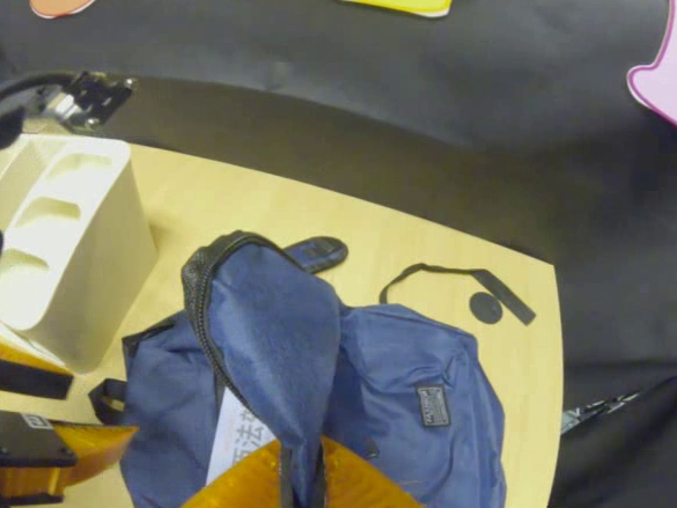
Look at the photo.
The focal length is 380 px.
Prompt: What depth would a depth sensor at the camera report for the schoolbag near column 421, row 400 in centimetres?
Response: 36.1 cm

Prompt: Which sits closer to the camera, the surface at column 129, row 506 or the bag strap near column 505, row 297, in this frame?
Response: the surface at column 129, row 506

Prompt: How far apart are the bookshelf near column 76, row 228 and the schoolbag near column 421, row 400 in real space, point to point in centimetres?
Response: 39.6 cm

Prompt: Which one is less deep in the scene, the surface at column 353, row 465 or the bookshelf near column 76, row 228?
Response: the surface at column 353, row 465

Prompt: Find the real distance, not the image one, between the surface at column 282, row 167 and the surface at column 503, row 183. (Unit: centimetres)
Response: 35.5 cm

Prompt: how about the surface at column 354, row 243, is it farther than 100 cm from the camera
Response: no

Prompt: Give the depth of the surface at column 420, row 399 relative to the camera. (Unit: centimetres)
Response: 36.2 cm

